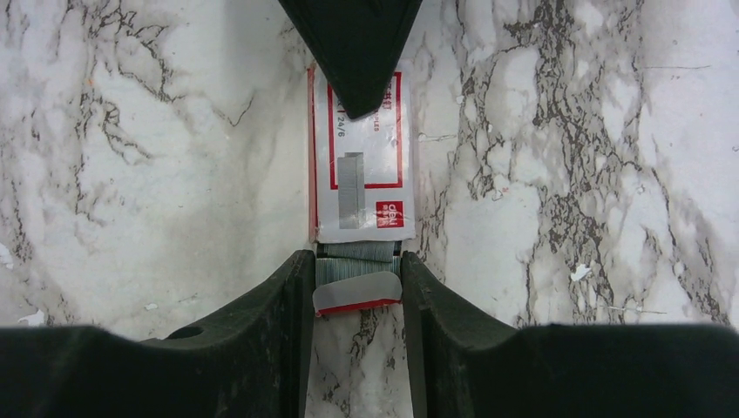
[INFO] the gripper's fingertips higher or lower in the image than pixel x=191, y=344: higher
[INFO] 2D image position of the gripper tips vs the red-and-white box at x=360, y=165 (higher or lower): lower
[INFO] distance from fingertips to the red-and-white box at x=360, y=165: 4 cm
